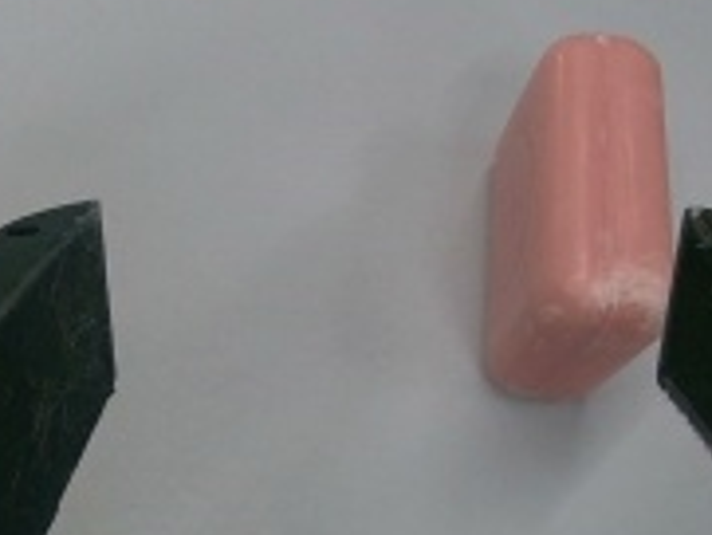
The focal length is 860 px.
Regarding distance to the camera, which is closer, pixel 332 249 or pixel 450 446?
pixel 450 446

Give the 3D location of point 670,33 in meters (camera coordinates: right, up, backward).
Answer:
(0.102, 0.076, -0.281)

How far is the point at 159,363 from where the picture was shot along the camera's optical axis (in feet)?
0.683

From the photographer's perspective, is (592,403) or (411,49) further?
(411,49)

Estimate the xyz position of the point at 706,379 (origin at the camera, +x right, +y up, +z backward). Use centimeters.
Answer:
(4.1, -1.3, -10.0)

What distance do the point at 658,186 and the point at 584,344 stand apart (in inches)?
1.50

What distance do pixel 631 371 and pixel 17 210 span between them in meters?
0.166

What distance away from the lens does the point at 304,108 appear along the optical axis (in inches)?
9.82

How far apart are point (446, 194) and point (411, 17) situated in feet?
0.214

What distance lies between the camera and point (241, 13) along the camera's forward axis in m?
0.263

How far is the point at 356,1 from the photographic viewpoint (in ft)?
0.889

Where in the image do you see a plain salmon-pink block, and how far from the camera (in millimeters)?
(576, 214), 181 millimeters

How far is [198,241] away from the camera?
8.87 inches

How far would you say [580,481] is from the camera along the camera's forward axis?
20.8 cm

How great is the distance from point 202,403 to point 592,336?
0.302 feet

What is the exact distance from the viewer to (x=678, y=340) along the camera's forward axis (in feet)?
0.355

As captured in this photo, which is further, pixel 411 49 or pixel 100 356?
pixel 411 49

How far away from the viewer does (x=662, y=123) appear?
0.196 metres
